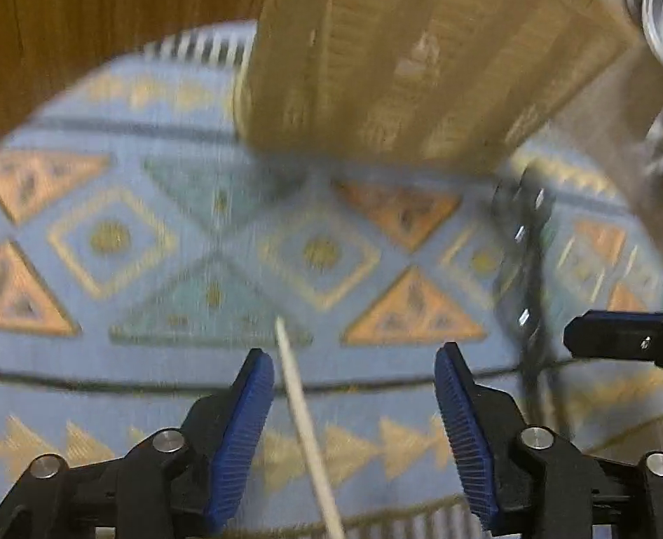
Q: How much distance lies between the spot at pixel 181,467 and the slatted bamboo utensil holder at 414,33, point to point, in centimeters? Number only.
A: 17.9
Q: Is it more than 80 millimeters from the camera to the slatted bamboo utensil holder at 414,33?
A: Yep
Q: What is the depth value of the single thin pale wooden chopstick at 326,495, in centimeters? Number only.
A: 16.6
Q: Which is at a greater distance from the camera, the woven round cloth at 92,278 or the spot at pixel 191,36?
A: spot at pixel 191,36
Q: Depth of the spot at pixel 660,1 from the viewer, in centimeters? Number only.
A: 46.9
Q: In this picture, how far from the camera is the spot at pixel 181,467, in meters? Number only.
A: 0.073
